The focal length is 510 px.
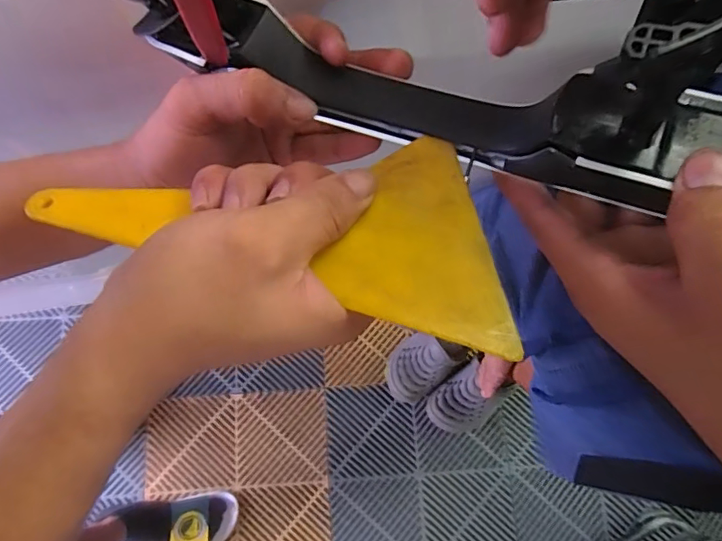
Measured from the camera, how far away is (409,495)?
3.651ft

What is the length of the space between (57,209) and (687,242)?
260mm

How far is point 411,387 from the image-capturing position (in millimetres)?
1100

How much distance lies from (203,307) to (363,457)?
3.362 feet

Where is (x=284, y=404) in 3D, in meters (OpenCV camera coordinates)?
(-0.172, 0.299, 1.143)

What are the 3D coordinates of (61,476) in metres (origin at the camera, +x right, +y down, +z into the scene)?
(-0.105, 0.072, 0.179)

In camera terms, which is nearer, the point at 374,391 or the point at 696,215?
the point at 696,215

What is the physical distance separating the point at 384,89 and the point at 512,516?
1.099m

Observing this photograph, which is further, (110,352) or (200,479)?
(200,479)

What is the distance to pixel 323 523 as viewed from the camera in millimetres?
1091

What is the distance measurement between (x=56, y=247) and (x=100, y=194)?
3.00 inches

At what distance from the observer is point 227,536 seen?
3.505 ft

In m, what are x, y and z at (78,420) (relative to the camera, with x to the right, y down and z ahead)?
(-0.098, 0.052, 0.177)

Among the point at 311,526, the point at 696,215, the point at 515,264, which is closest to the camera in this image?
the point at 696,215

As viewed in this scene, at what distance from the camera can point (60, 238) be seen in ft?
0.938

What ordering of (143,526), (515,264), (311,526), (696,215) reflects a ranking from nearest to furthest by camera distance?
(696,215) < (515,264) < (143,526) < (311,526)

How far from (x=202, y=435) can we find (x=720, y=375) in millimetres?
1099

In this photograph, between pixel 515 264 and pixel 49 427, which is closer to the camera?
pixel 49 427

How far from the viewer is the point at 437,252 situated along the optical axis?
20.4cm

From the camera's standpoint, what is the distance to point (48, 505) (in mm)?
182

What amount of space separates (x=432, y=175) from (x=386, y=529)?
107.2cm

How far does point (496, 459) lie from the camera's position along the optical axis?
1125mm

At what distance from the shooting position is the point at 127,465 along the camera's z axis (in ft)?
3.601
